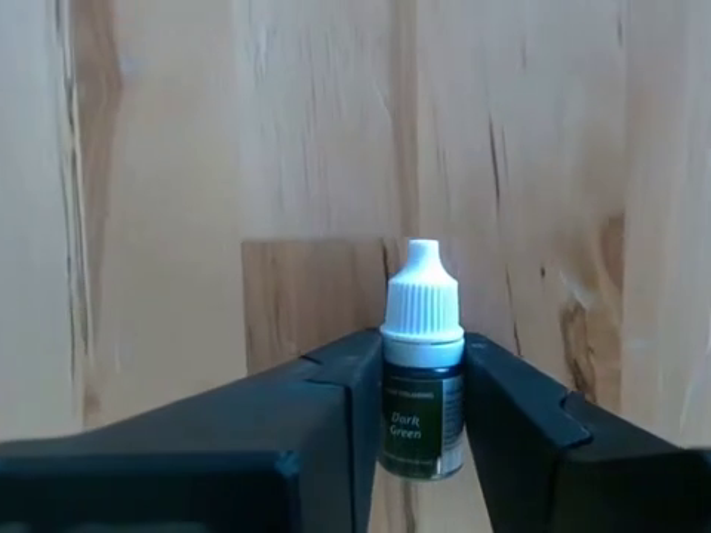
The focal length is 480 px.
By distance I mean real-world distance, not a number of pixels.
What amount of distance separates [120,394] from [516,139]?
0.320 ft

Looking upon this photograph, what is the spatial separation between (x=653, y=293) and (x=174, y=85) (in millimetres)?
99

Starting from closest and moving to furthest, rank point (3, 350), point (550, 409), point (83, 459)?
point (83, 459) < point (550, 409) < point (3, 350)

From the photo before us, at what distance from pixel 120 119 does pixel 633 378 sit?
0.11 m

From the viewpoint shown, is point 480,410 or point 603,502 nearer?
point 603,502

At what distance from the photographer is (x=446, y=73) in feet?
0.28

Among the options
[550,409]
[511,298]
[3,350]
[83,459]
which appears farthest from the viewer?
[3,350]

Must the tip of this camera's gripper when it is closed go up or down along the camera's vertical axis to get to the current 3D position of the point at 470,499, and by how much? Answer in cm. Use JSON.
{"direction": "down", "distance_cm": 2.8}

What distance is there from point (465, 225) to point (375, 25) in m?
0.04

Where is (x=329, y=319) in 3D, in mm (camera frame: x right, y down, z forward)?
(-5, 10, 95)

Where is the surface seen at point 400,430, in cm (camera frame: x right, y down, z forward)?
(0.8, 2.8, 8.2)

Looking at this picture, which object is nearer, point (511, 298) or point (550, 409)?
point (550, 409)

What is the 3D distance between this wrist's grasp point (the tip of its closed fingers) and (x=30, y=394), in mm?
91

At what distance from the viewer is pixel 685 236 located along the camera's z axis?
0.263 ft

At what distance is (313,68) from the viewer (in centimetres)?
9.1

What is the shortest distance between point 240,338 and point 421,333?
0.130 ft

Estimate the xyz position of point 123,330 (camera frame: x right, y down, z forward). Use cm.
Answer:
(-5.0, 1.4, 10.5)

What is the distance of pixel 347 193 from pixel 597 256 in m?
0.05

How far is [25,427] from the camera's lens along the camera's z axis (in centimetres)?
11.4

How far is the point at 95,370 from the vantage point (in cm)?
10.8

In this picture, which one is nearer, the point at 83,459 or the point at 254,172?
the point at 83,459

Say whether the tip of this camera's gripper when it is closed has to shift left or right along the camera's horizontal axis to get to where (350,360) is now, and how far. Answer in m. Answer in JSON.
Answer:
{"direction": "left", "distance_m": 0.017}

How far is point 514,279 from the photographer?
87 mm

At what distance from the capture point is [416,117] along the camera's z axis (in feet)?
0.29

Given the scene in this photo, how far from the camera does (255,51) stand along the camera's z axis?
9.2 centimetres

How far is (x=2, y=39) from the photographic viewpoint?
4.07 inches

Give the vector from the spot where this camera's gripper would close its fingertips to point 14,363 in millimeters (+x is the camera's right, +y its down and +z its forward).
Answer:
(-94, 4, 4)
